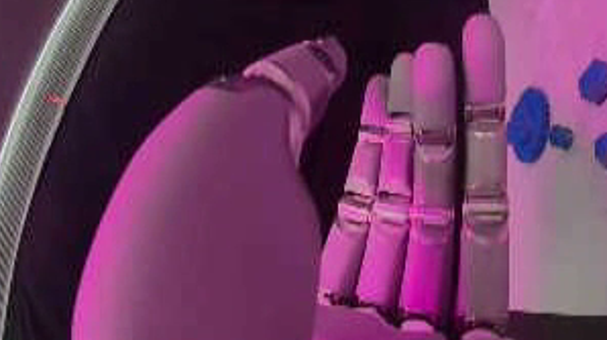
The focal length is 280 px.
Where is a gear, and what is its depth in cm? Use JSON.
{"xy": [530, 121], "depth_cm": 19.4}
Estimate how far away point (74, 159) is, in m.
1.054
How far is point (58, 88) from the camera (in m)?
1.148
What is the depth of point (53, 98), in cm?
112.9
